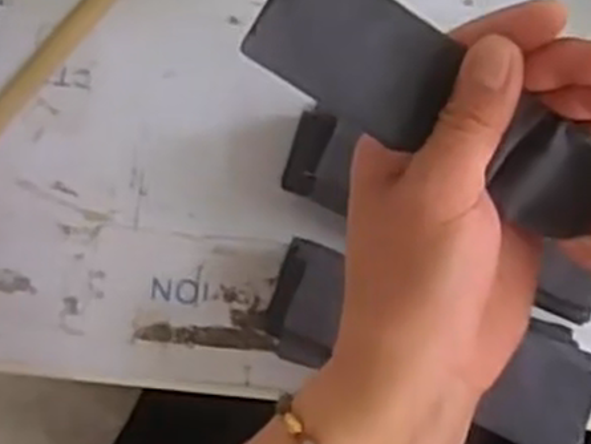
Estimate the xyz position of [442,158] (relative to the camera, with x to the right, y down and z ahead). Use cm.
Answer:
(4.9, -2.1, 32.8)

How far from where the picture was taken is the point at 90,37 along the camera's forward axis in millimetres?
540

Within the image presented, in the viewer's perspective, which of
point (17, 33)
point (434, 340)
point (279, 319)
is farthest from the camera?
point (17, 33)

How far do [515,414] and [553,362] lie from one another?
31 millimetres

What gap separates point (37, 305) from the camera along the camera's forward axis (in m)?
0.510

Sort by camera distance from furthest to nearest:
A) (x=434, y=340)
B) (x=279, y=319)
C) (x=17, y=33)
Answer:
(x=17, y=33) → (x=279, y=319) → (x=434, y=340)

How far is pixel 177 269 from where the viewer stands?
518 millimetres

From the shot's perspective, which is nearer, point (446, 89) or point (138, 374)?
point (446, 89)

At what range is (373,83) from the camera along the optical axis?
1.107ft

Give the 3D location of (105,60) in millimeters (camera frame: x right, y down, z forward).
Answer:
(-105, -89, 537)

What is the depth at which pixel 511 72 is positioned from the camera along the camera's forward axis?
0.330 m

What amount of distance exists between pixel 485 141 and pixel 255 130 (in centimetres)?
21.8

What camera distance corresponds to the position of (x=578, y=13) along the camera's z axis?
550 mm

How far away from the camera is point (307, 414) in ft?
1.114

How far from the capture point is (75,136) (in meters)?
0.527

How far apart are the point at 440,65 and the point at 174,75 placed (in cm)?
23.3

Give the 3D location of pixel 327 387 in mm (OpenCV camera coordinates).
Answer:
(11, 57, 341)

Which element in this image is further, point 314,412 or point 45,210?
point 45,210

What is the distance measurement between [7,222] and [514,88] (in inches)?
11.64

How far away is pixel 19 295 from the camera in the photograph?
51.0cm

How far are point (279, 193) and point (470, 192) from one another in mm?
209

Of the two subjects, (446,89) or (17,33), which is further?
(17,33)

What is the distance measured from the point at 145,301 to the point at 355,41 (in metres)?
0.230
